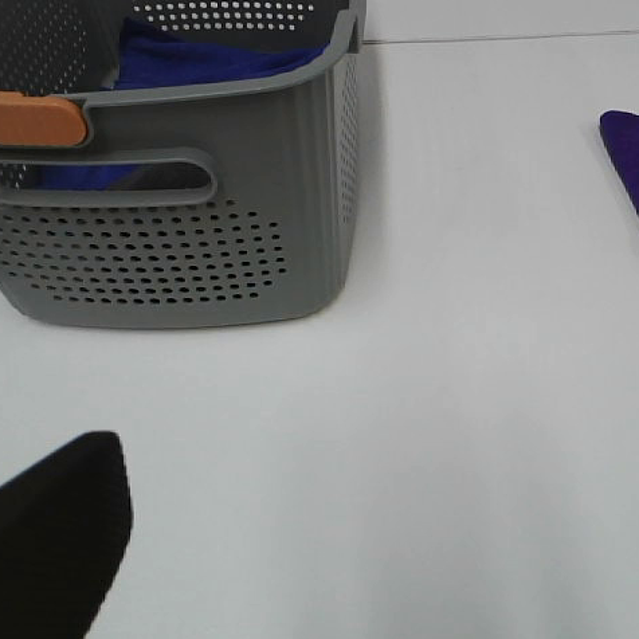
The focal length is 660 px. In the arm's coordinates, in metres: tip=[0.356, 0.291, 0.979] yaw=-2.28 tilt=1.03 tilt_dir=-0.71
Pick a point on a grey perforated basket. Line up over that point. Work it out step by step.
Grey perforated basket: pixel (176, 242)
Going straight down, the gripper lands: below the picture
Gap right in the picture ≈ -0.114 m
Gap up in the picture ≈ 0.207 m
Picture right, in the arm's axes = (cos(yaw), sin(yaw)) = (cos(-2.28), sin(-2.28)) = (-0.651, -0.759)
Picture up, in the arm's axes = (-sin(yaw), cos(yaw)) = (0.759, -0.651)
Move = gap right × picture right + gap up × picture up = -0.114 × (-0.651, -0.759) + 0.207 × (0.759, -0.651) = (0.231, -0.048) m
New position = tip + move = (0.356, 0.291) + (0.231, -0.048) = (0.587, 0.243) m
Length of the move = √(0.231² + (-0.048)²) = 0.236 m
Already lined up (within 0.02 m)? 0.236 ≥ 0.02, so no
